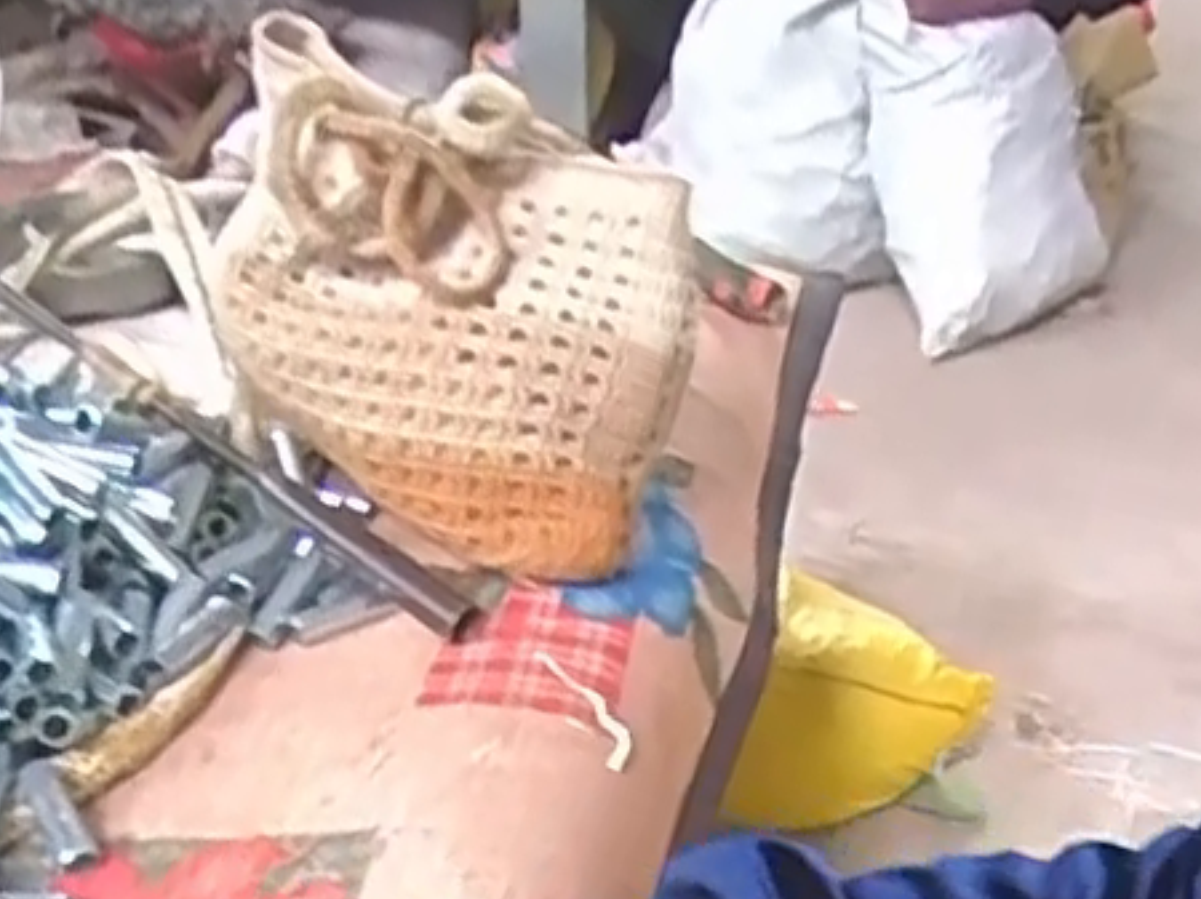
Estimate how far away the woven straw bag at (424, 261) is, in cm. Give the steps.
Edge pixels: (214, 242), (687, 387)
Real size: about 19.8 cm
Apparent size = sqrt((687 - 214)^2 + (387 - 242)^2) = 495 px
Focal length: about 1600 px
Distance = focal length * real size / apparent size = 1600 * 19.8 / 495 = 64.0 cm
